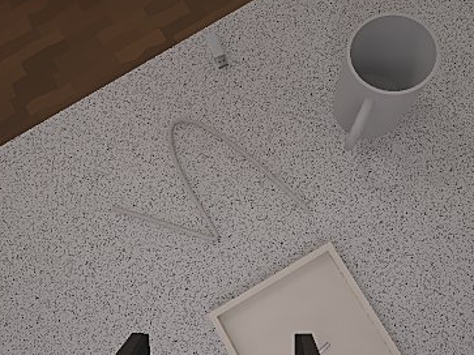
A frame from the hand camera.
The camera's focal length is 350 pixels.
left or right from the fingertips to the tray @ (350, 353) ... Right.
lateral gap from the fingertips to the mug ... 15 centimetres right.
tool-frame planar fingertip move to the USB stick ... 3 centimetres left and 19 centimetres up.
range to point (447, 67) from gripper tips ... 40 centimetres.
Own-frame vertical end effector shift toward the mug ... Up.
Tool tip up/down in camera frame to the tray ... Down.
